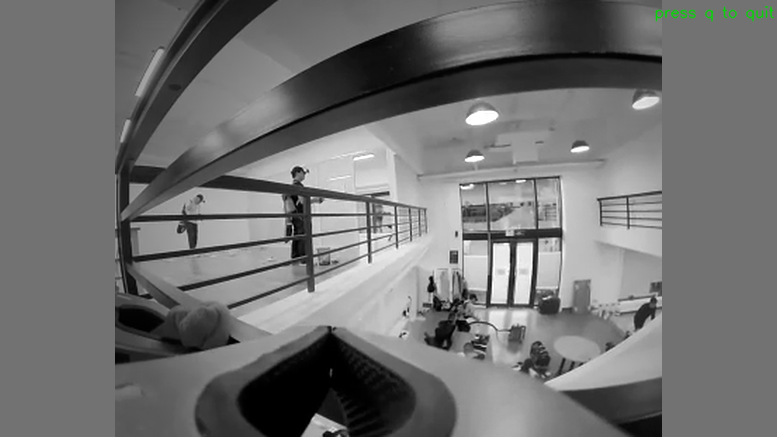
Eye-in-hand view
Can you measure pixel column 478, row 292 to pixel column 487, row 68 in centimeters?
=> 798 cm
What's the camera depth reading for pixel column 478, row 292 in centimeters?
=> 706 cm
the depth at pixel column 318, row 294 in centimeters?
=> 156 cm
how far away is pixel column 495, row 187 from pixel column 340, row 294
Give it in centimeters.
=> 679 cm
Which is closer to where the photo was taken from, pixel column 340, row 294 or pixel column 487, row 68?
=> pixel column 487, row 68
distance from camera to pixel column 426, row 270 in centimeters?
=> 727 cm
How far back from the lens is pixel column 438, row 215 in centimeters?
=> 722 cm
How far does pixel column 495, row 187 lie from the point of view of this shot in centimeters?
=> 693 cm
